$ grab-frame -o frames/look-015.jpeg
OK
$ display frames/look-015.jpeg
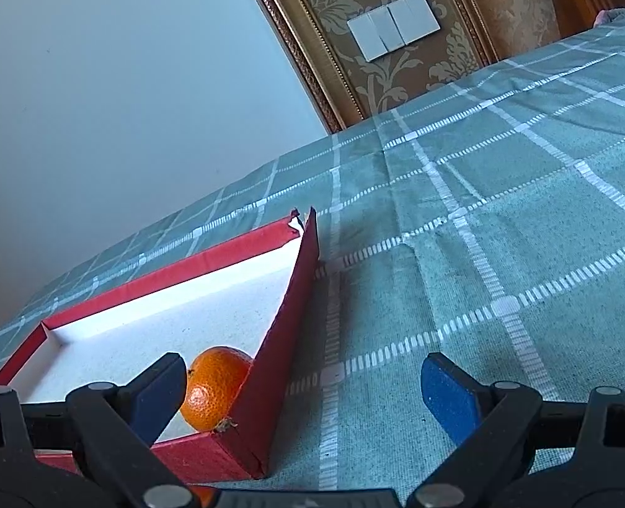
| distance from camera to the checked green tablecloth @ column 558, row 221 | 23.1 cm |
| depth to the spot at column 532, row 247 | 22.5 cm |
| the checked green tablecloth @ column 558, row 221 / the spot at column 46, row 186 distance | 95.0 cm |
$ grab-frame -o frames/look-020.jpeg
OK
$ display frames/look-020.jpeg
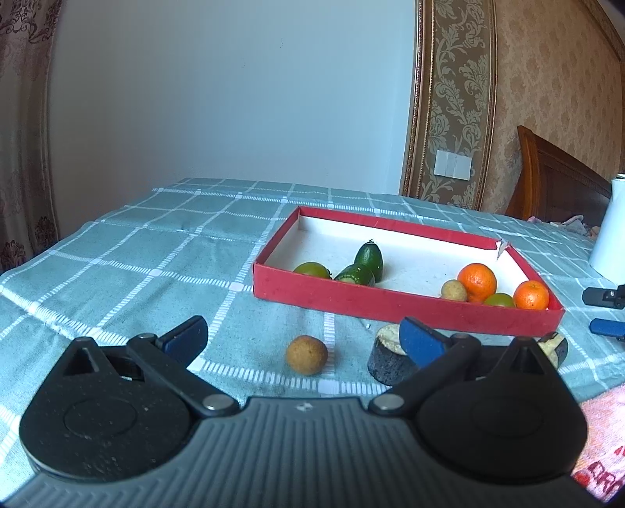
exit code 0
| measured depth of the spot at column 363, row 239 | 39.2 cm |
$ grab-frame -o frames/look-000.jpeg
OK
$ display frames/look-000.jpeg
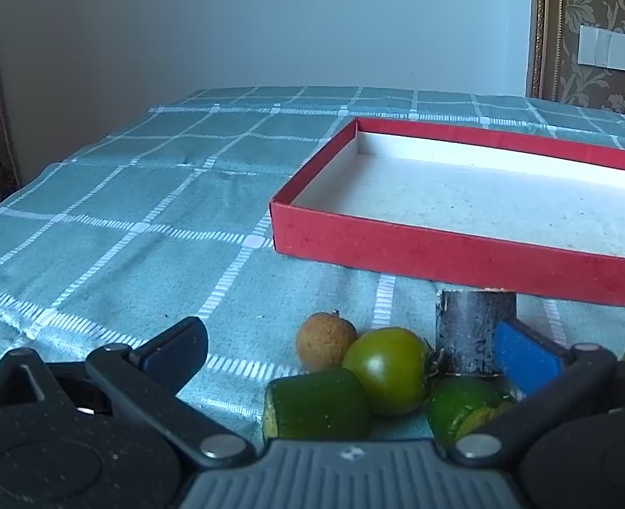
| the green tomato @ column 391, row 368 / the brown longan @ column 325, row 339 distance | 3.5 cm |
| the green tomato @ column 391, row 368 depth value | 14.8 cm |
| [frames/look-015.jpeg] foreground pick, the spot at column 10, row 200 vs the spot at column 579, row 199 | The spot at column 579, row 199 |
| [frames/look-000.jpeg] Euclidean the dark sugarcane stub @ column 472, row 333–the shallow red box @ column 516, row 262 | 6.9 cm |
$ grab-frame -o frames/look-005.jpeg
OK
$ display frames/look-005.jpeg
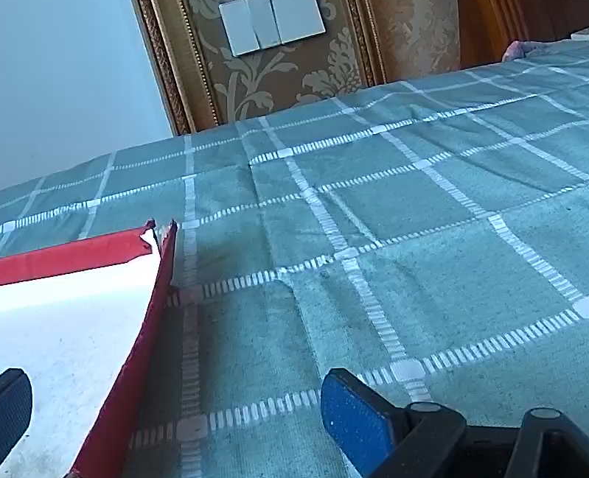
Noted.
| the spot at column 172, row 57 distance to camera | 80.2 cm |
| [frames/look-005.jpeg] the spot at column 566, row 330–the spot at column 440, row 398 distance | 6.8 cm |
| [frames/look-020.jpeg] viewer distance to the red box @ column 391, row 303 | 22.3 cm |
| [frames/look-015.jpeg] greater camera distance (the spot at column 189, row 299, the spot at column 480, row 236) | The spot at column 189, row 299 |
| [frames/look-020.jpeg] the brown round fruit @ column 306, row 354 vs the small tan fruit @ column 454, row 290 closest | The brown round fruit |
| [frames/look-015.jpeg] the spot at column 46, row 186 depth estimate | 86.3 cm |
